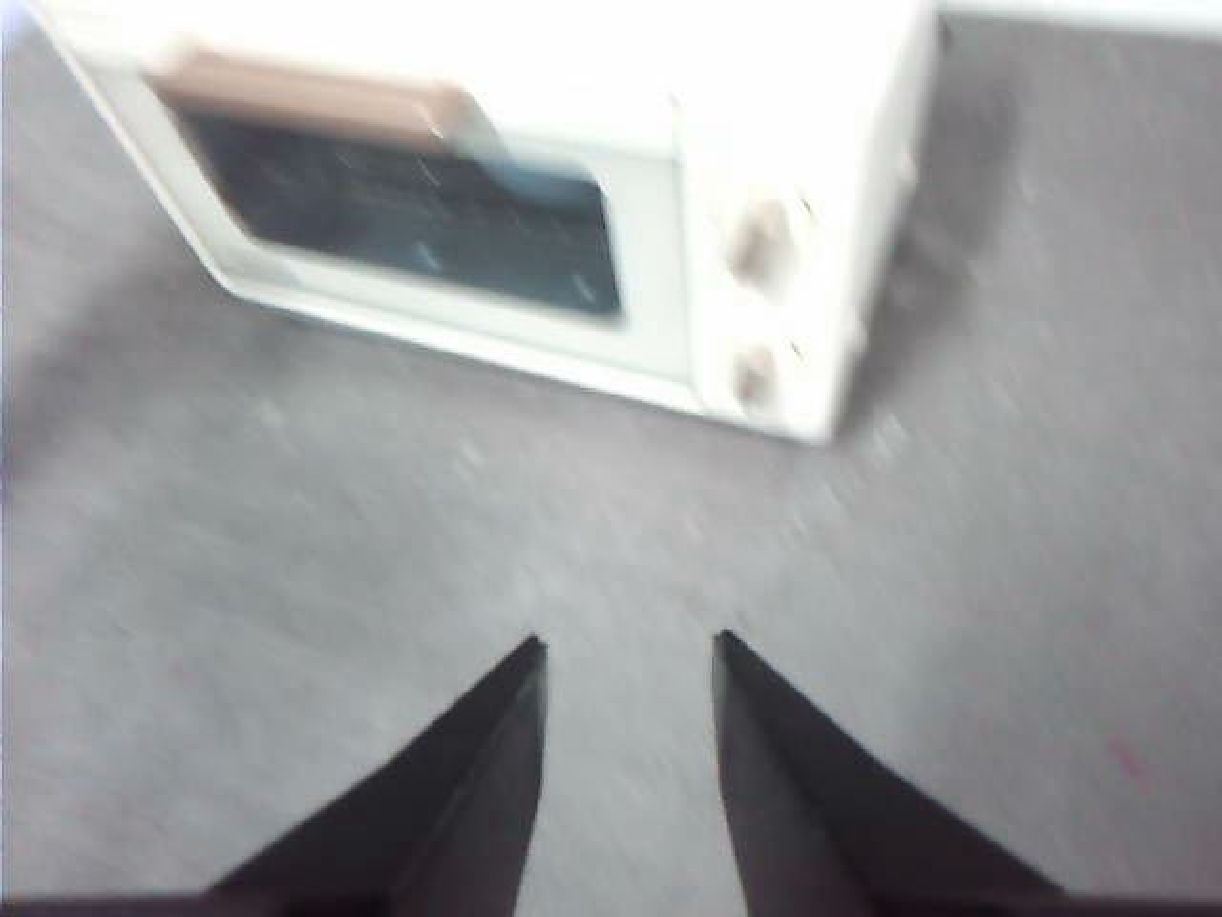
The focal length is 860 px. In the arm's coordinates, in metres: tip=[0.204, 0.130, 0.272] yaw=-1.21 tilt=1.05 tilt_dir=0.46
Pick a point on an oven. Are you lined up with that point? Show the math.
Oven: at (575, 209)
Where the gripper would land if it went straight down: below the picture
Offset right in the picture: about -0.039 m
Offset up in the picture: about 0.248 m
Picture right, in the arm's axes = (cos(yaw), sin(yaw)) = (cos(-1.21), sin(-1.21)) = (0.353, -0.936)
Picture up, in the arm's axes = (-sin(yaw), cos(yaw)) = (0.936, 0.353)
Move = offset right * picture right + offset up * picture up = -0.039 * (0.353, -0.936) + 0.248 * (0.936, 0.353) = (0.218, 0.124) m
Target = tip + move = (0.204, 0.130) + (0.218, 0.124) = (0.422, 0.254) m
Distance to move = sqrt(0.218^2 + 0.124^2) = 0.251 m
Lined up (within 0.02 m)? 0.251 >= 0.02, so no
